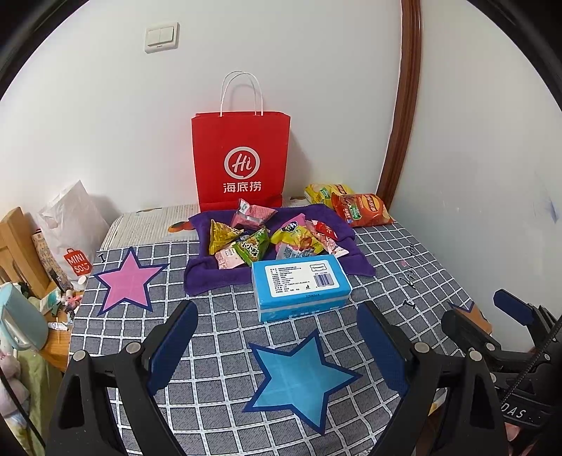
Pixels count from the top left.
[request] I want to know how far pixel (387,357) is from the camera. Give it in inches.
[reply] ~3.0 in
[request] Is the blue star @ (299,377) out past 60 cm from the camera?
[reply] no
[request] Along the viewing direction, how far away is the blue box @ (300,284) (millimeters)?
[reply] ~338 mm
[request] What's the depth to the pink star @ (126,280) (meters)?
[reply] ~0.365 m
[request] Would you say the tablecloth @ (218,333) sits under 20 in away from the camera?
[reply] yes
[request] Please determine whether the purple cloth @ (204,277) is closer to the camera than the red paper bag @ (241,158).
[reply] yes
